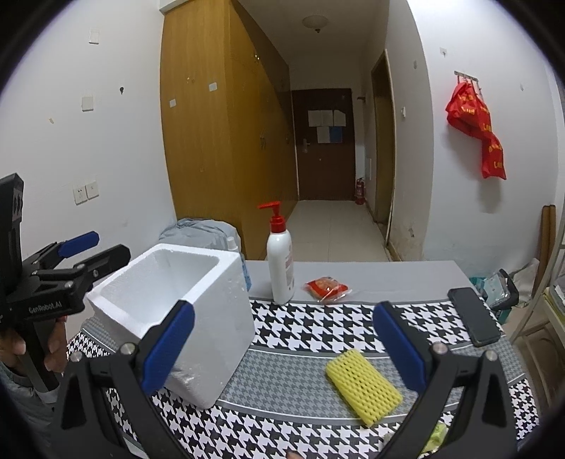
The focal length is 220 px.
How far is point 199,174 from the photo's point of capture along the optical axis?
1432 mm

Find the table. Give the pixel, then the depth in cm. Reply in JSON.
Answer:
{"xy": [371, 274], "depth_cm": 47.9}

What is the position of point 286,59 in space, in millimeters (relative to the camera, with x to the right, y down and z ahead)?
(49, -2945, 2611)

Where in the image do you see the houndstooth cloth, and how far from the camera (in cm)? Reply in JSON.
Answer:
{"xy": [318, 328], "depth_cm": 35.1}

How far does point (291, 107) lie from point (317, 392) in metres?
3.844

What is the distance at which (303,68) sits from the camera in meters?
2.862

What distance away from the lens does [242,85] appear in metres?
1.342

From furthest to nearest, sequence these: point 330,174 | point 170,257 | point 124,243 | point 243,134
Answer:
point 330,174 → point 243,134 → point 124,243 → point 170,257

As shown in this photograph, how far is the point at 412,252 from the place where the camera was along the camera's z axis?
138.5cm

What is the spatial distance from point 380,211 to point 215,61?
2.491 meters

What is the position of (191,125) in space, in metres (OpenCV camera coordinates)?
(-0.649, -0.813, 1.272)

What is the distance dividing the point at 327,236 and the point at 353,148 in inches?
74.08

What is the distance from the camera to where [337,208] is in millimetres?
3368

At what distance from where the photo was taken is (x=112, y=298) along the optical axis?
0.766 ft

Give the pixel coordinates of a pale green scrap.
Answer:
[438, 433]

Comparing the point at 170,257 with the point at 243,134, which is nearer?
the point at 170,257

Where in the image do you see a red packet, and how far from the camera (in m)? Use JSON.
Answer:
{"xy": [327, 288], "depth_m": 0.417}

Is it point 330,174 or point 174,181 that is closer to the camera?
point 174,181

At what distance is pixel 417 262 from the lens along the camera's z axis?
1.620ft

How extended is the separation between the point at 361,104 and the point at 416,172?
250.3 centimetres

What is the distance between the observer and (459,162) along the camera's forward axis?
0.909 meters

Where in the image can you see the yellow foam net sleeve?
[364,385]
